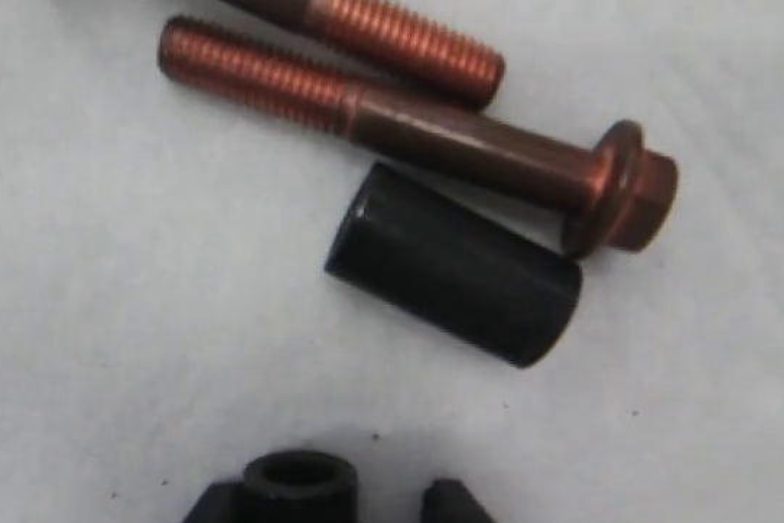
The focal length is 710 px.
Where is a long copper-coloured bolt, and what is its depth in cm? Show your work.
Pixel: (615, 191)
Edges: (255, 107), (671, 205)
Size in the image = √((671 − 255)² + (205 − 107)²) = 427 px
Actual size ≈ 5.8 cm
Depth = focal length × actual size / size in the image = 710 × 5.8 / 427 = 9.6 cm
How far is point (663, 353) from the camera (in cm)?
11.4
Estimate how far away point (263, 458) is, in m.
0.11
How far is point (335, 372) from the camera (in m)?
0.11
